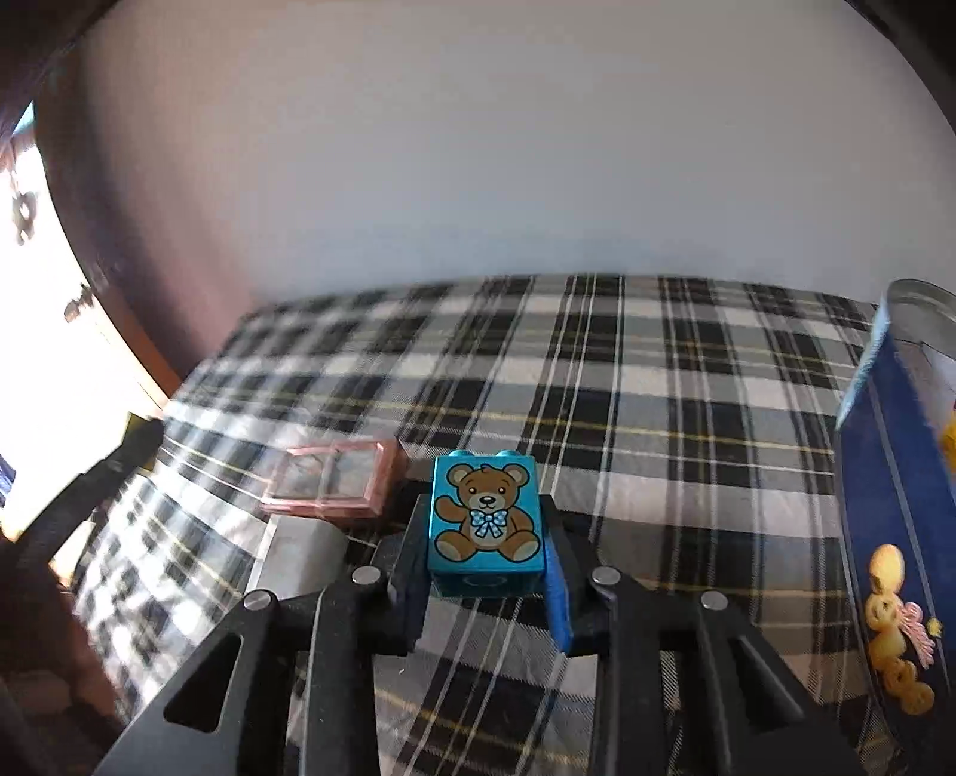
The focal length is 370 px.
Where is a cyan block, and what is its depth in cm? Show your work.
Pixel: (486, 526)
Edges: (429, 523), (542, 524)
Span in the image = √((542 − 429)² + (524 − 523)²) = 113 px
Real span ≈ 3.3 cm
Distance from the camera = focal length × real span / span in the image = 370 × 3.3 / 113 = 10.8 cm
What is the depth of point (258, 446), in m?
0.220
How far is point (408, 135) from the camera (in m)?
0.220
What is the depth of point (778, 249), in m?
0.186
